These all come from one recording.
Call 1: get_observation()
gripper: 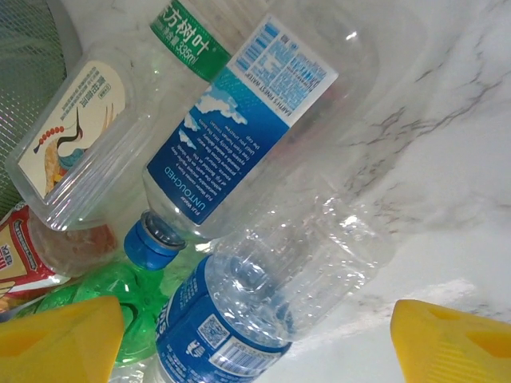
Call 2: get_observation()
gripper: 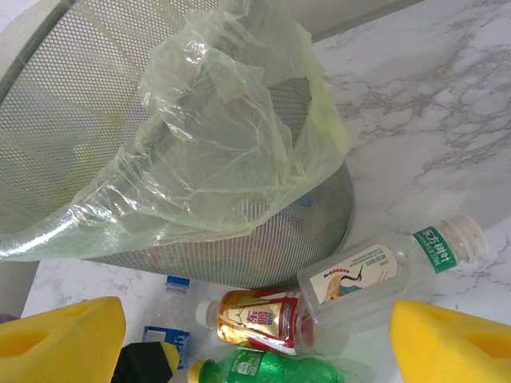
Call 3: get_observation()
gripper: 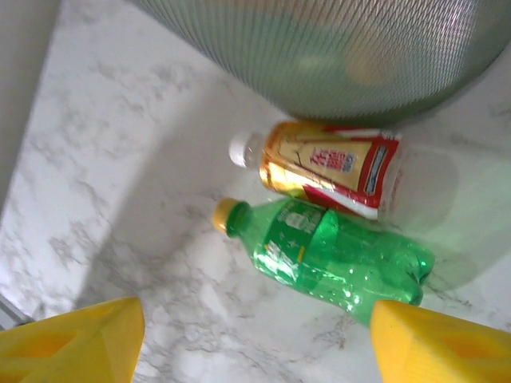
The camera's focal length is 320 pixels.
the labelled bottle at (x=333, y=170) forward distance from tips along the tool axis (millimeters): 120
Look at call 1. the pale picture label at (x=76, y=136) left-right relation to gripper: left
